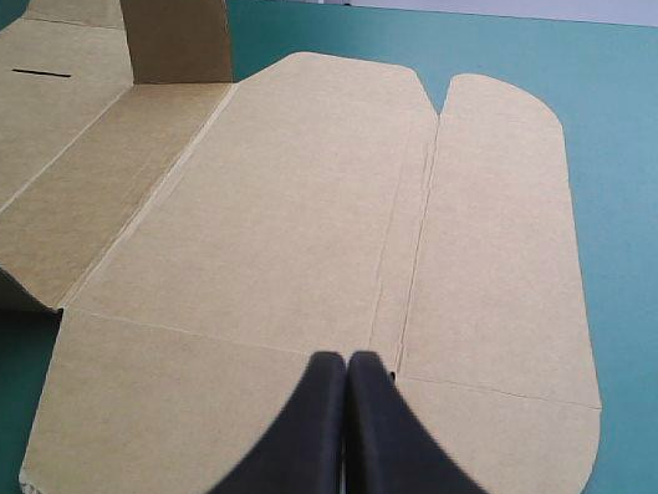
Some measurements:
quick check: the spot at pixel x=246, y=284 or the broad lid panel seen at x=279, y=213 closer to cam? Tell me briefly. The spot at pixel x=246, y=284 is in front.
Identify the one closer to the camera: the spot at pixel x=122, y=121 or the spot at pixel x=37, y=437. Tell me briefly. The spot at pixel x=37, y=437, by the look of it.
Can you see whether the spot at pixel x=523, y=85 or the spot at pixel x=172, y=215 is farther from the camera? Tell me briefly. the spot at pixel x=523, y=85
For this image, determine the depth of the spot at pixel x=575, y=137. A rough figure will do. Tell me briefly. It's about 49 cm away.
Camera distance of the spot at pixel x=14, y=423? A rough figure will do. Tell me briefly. Somewhere near 30 cm.
